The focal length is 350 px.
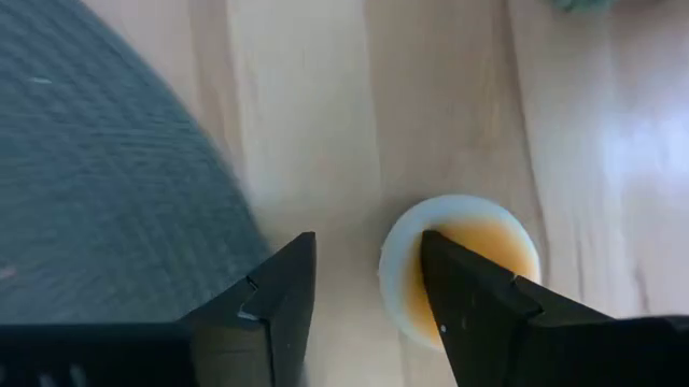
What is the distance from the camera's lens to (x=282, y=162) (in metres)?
0.111

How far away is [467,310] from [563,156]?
7.5 cm

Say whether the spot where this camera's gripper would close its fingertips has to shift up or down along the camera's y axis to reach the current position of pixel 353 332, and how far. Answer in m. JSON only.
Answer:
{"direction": "down", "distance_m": 0.028}

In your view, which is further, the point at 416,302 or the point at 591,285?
the point at 591,285

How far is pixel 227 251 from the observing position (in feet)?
0.364

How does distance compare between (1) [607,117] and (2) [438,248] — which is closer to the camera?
(2) [438,248]

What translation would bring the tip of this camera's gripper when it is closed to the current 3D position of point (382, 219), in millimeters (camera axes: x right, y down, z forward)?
(3, -10, 6)

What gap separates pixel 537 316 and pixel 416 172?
0.209 feet

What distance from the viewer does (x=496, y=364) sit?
0.066m

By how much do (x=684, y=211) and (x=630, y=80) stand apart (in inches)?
2.02

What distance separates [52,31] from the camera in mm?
102

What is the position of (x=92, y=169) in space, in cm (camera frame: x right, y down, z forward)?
(-7.6, -0.7, 10.6)

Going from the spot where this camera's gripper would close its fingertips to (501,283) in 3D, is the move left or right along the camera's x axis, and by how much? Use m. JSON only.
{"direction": "right", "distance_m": 0.022}

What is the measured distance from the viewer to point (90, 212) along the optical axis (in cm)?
10.6

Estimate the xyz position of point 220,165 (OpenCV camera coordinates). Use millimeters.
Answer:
(-38, -9, 109)

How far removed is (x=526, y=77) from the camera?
0.384 ft

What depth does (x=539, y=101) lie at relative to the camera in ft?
0.387

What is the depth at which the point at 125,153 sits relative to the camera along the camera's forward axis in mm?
106

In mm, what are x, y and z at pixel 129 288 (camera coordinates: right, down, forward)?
(-66, 30, 109)

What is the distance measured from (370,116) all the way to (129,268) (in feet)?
0.294

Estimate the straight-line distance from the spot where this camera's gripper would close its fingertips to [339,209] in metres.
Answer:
0.018

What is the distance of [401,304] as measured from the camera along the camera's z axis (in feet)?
0.331

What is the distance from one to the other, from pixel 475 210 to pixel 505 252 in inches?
0.55

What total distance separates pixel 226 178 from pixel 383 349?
0.076 meters
